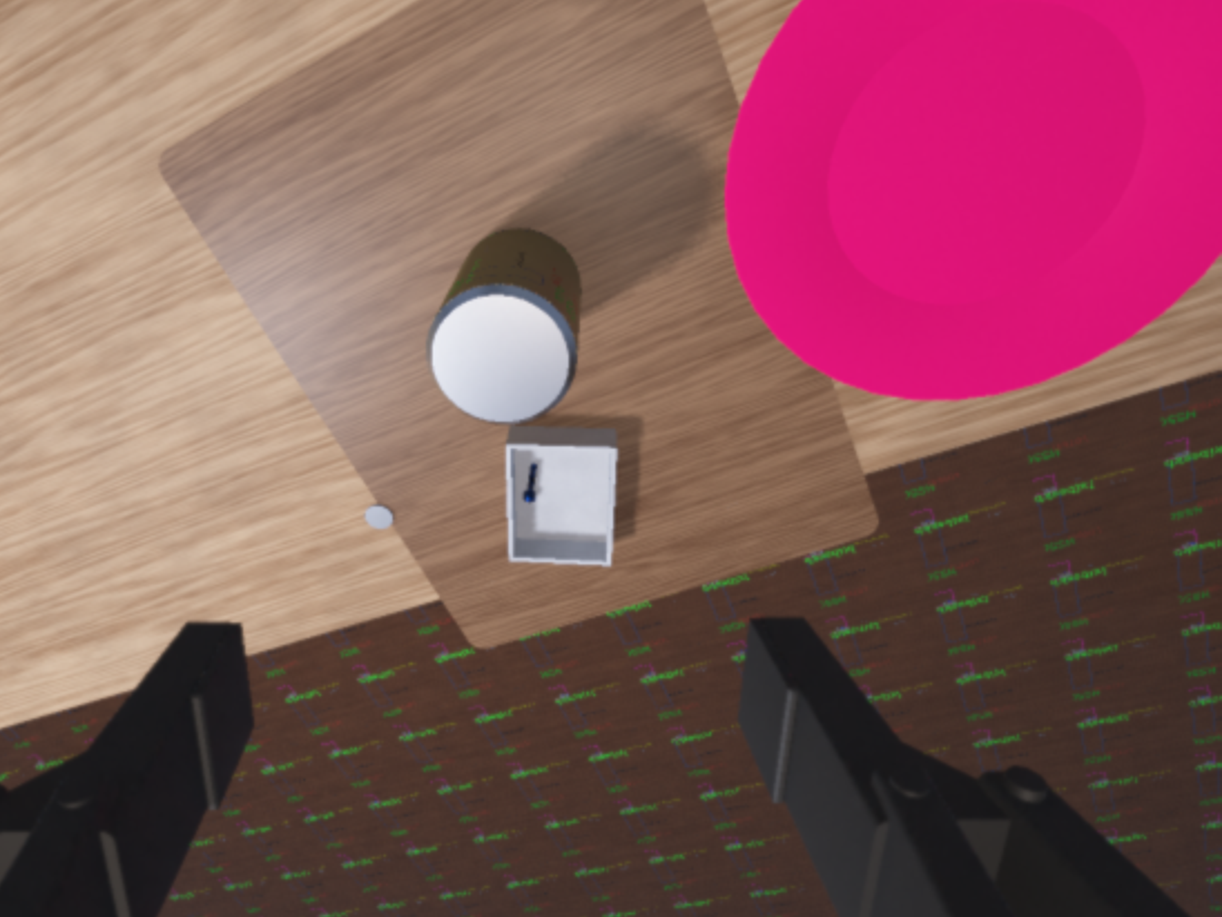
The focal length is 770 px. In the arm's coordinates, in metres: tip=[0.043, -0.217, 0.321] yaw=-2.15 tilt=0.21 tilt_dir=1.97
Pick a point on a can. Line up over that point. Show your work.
Can: at (509, 329)
Where the gripper would land: (566, 217)
Error right in the picture ≈ -0.021 m
Error up in the picture ≈ -0.026 m
Picture right, in the arm's axes = (cos(yaw), sin(yaw)) = (cos(-2.15), sin(-2.15)) = (-0.547, -0.837)
Picture up, in the arm's axes = (-sin(yaw), cos(yaw)) = (0.837, -0.547)
Move = error right · picture right + error up · picture up = -0.021 · (-0.547, -0.837) + (-0.026) · (0.837, -0.547) = (-0.010, 0.032) m
Target = tip + move = (0.043, -0.217) + (-0.010, 0.032) = (0.033, -0.185) m
Distance to move = √((-0.010)² + 0.032²) = 0.034 m
Lined up to begin with (within 0.02 m)? 0.034 ≥ 0.02, so no
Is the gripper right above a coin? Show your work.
Coin: at (377, 516)
Where the gripper would land: (566, 217)
Error right in the picture ≈ -0.128 m
Error up in the picture ≈ -0.217 m
Picture right, in the arm's axes = (cos(yaw), sin(yaw)) = (cos(-2.15), sin(-2.15)) = (-0.547, -0.837)
Picture up, in the arm's axes = (-sin(yaw), cos(yaw)) = (0.837, -0.547)
Move = error right · picture right + error up · picture up = -0.128 · (-0.547, -0.837) + (-0.217) · (0.837, -0.547) = (-0.112, 0.226) m
Target = tip + move = (0.043, -0.217) + (-0.112, 0.226) = (-0.069, 0.009) m
Distance to move = √((-0.112)² + 0.226²) = 0.252 m
Lined up (within 0.02 m)? 0.252 ≥ 0.02, so no
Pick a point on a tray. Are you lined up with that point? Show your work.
Tray: at (560, 494)
Where the gripper would land: (566, 217)
Error right in the picture ≈ 0.003 m
Error up in the picture ≈ -0.188 m
Picture right, in the arm's axes = (cos(yaw), sin(yaw)) = (cos(-2.15), sin(-2.15)) = (-0.547, -0.837)
Picture up, in the arm's axes = (-sin(yaw), cos(yaw)) = (0.837, -0.547)
Move = error right · picture right + error up · picture up = 0.003 · (-0.547, -0.837) + (-0.188) · (0.837, -0.547) = (-0.159, 0.100) m
Target = tip + move = (0.043, -0.217) + (-0.159, 0.100) = (-0.116, -0.117) m
Distance to move = √((-0.159)² + 0.100²) = 0.188 m
Lined up (within 0.02 m)? 0.188 ≥ 0.02, so no
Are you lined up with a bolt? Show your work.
Bolt: at (531, 485)
Where the gripper would land: (566, 217)
Error right in the picture ≈ -0.016 m
Error up in the picture ≈ -0.178 m
Picture right, in the arm's axes = (cos(yaw), sin(yaw)) = (cos(-2.15), sin(-2.15)) = (-0.547, -0.837)
Picture up, in the arm's axes = (-sin(yaw), cos(yaw)) = (0.837, -0.547)
Move = error right · picture right + error up · picture up = -0.016 · (-0.547, -0.837) + (-0.178) · (0.837, -0.547) = (-0.140, 0.111) m
Target = tip + move = (0.043, -0.217) + (-0.140, 0.111) = (-0.097, -0.106) m
Distance to move = √((-0.140)² + 0.111²) = 0.179 m
Lined up (within 0.02 m)? 0.179 ≥ 0.02, so no
